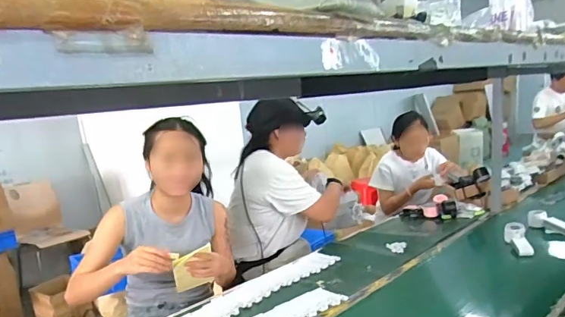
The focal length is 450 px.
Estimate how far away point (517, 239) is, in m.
1.361
